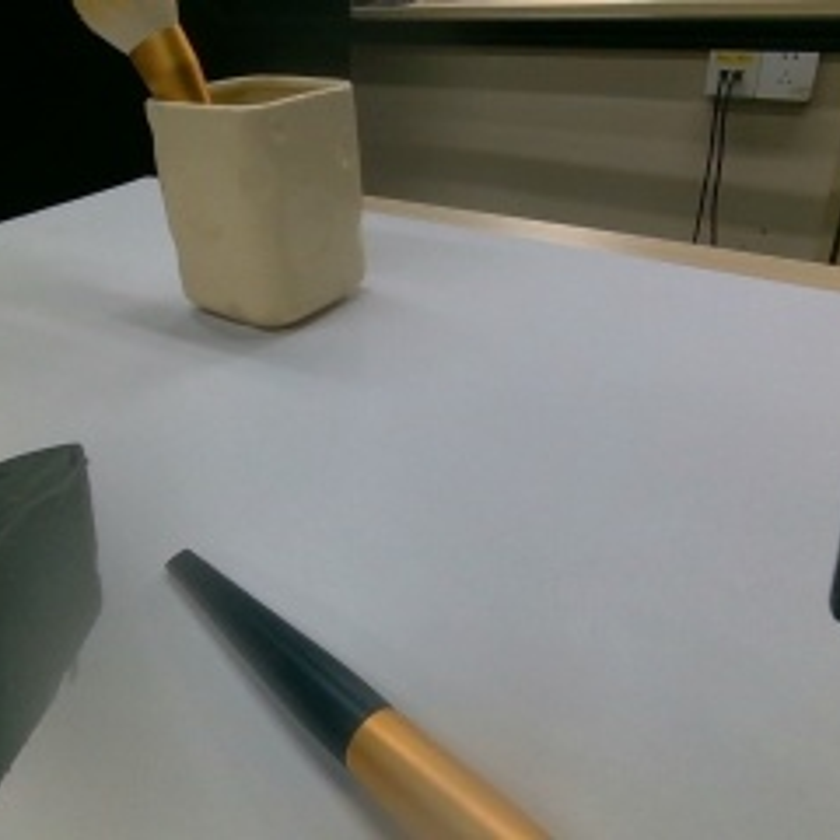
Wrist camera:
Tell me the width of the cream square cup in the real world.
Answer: 93mm
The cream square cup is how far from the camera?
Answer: 334mm
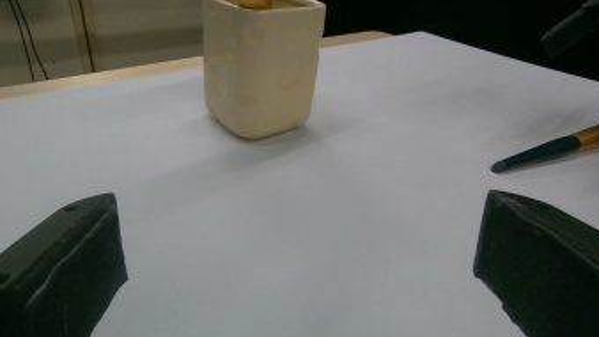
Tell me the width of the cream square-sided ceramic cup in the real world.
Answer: 97mm
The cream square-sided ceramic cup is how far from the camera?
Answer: 284mm
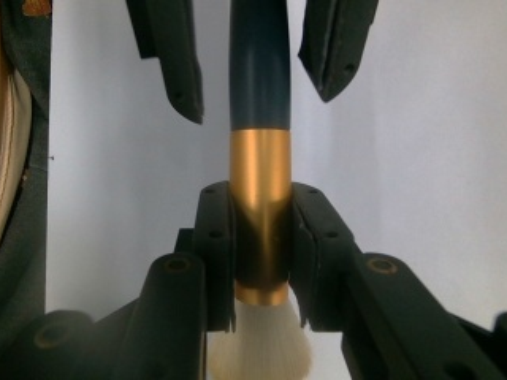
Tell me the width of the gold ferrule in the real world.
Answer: 12mm
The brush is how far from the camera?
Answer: 75mm
